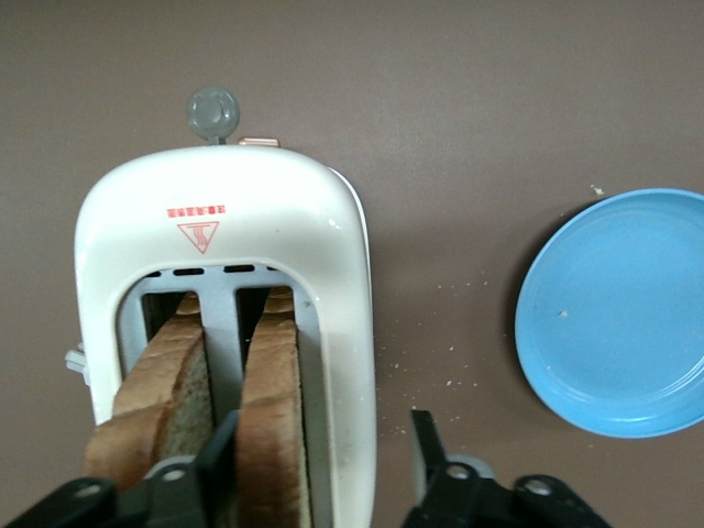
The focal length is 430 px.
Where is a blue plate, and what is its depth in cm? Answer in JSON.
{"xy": [609, 314], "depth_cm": 34.3}
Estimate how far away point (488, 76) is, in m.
0.32
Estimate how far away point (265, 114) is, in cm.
32.3
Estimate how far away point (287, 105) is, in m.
0.32
